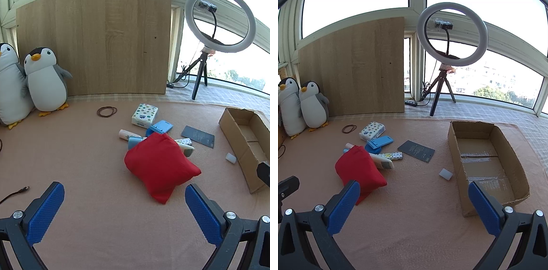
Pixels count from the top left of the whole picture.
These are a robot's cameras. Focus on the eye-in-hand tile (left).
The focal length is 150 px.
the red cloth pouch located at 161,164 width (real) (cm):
9.3
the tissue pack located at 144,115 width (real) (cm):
5.8
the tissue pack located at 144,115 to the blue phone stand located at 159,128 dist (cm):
5.3
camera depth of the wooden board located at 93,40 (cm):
38.6
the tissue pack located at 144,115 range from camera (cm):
38.0
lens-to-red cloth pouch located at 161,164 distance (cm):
25.4
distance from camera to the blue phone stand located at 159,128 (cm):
36.3
